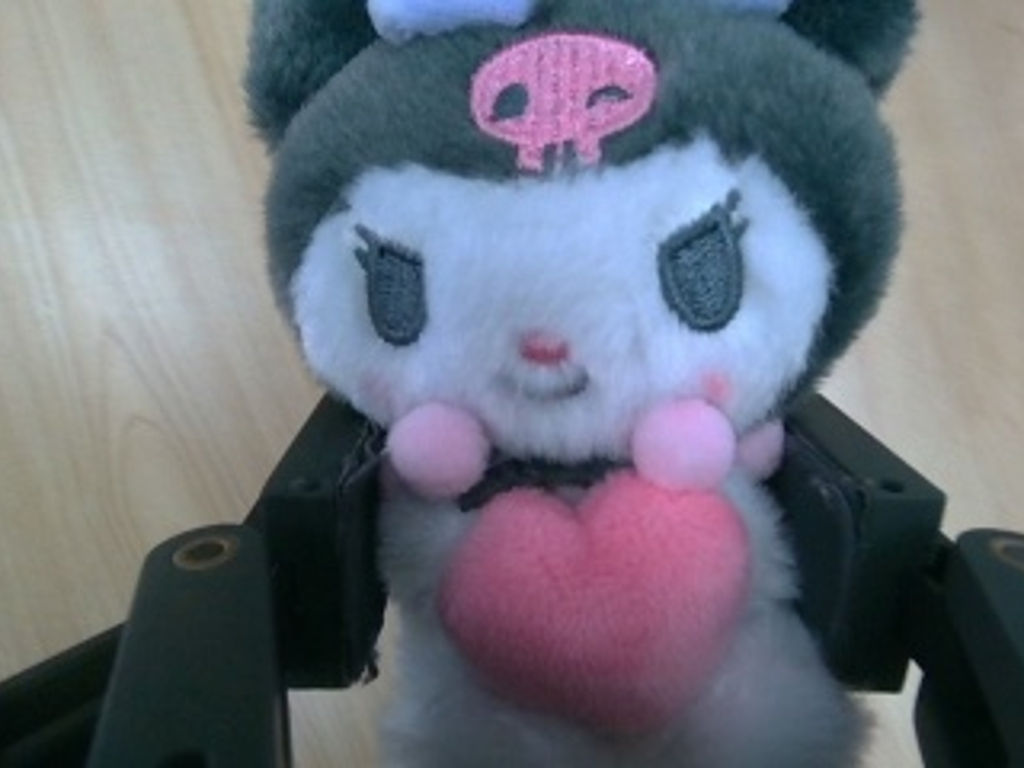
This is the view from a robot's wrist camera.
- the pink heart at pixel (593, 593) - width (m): 0.03
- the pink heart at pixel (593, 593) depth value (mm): 66
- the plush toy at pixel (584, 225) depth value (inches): 3
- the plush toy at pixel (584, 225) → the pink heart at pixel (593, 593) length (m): 0.03
